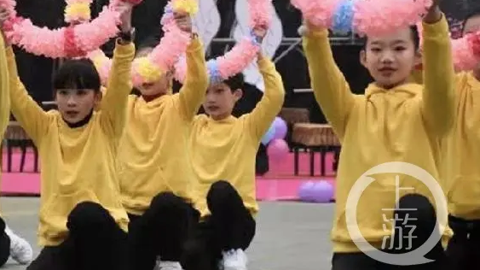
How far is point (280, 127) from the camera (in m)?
26.535
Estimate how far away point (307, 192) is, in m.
22.548
